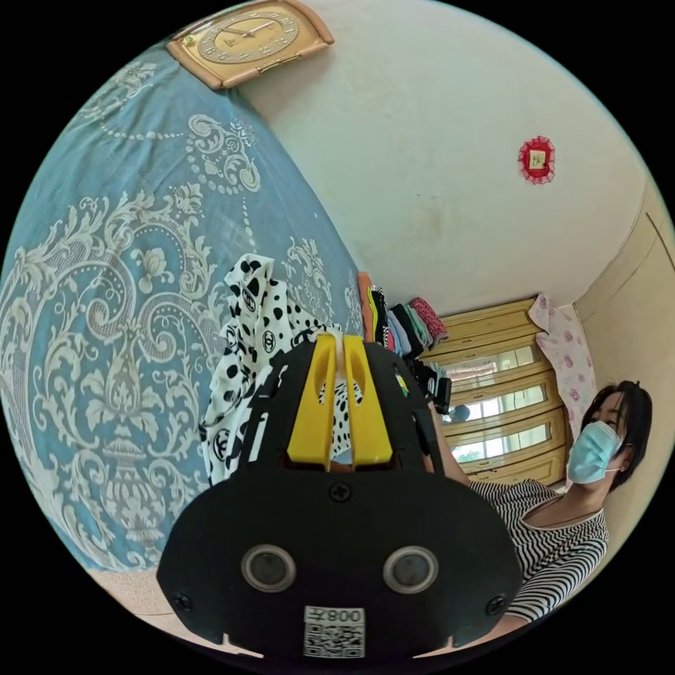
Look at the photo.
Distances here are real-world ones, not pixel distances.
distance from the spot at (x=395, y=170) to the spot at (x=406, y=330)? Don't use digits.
One hundred thirty-three centimetres.
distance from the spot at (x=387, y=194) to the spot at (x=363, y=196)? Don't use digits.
Fourteen centimetres.
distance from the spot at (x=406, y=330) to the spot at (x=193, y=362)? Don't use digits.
One hundred seventy-six centimetres.
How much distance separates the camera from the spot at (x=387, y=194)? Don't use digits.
Ninety-two centimetres.
